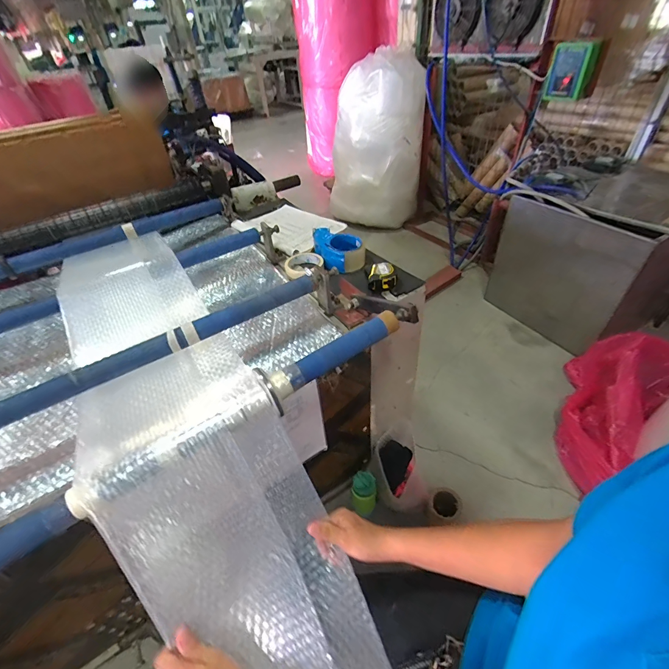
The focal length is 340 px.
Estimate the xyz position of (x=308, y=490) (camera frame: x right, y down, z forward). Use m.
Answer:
(-0.036, 0.217, 0.474)

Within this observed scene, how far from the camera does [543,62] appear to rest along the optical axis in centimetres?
133.7

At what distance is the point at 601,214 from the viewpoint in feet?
4.345

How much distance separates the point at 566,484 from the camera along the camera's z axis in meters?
1.154

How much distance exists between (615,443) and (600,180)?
1.162 meters

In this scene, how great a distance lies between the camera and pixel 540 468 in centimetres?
121.1

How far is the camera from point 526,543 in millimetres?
381

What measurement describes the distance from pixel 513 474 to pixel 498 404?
0.990 ft

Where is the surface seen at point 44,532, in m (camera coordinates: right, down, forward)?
(-0.315, 0.214, 0.369)

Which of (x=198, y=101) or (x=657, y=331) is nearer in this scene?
(x=198, y=101)

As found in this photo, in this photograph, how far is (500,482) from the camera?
3.894ft

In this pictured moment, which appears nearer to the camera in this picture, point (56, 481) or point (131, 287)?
point (56, 481)

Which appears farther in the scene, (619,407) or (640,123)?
(640,123)

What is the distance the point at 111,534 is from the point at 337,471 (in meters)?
0.700

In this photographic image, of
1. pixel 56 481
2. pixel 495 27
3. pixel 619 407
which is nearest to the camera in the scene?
pixel 56 481

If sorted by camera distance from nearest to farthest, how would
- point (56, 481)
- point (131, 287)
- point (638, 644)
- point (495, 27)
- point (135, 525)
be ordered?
point (638, 644), point (135, 525), point (56, 481), point (131, 287), point (495, 27)

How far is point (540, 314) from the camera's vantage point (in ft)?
5.431

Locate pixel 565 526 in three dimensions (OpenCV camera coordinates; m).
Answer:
(0.250, 0.209, 0.369)

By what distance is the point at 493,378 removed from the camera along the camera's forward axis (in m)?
1.519

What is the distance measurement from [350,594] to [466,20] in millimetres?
2102

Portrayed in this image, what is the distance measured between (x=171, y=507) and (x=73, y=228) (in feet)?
2.905

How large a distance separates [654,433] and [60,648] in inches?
64.18

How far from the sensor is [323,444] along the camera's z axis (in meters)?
0.838
